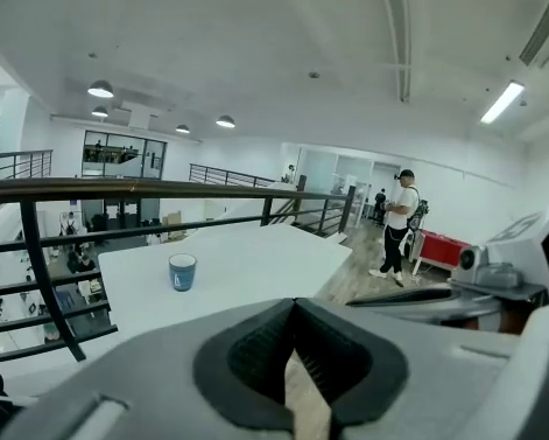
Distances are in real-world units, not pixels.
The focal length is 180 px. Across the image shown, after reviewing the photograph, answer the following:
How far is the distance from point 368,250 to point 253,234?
3.310 m

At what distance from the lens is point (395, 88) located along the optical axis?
269.8 cm

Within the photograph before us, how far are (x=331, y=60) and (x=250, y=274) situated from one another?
3.935 m

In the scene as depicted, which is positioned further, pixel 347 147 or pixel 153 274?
pixel 347 147

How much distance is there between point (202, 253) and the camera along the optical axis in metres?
0.731

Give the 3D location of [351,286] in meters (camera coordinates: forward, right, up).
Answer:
(2.057, 0.973, -0.867)

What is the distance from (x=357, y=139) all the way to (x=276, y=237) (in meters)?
3.760

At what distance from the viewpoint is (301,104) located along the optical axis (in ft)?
13.287

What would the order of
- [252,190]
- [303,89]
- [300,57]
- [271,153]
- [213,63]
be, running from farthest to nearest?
[271,153]
[303,89]
[213,63]
[300,57]
[252,190]

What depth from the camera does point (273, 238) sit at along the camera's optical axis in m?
1.067

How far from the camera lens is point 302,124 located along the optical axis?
4.195 metres

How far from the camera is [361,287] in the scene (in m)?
2.046

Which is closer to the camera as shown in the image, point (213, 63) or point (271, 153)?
point (213, 63)

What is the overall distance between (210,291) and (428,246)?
11.435 feet

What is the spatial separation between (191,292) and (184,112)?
7.257m

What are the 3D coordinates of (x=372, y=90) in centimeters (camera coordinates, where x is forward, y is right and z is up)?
(308.6, 216.7, 298.2)

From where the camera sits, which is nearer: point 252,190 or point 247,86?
point 252,190

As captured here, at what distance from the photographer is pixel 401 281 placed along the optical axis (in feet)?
7.464

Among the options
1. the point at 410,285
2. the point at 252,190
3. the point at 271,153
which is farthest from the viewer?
the point at 271,153

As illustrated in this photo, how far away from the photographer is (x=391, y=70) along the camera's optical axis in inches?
88.33

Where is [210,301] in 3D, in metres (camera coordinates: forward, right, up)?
(0.480, -0.189, -0.236)

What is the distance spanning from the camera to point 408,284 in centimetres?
223.5

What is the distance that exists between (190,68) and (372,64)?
3.941 meters
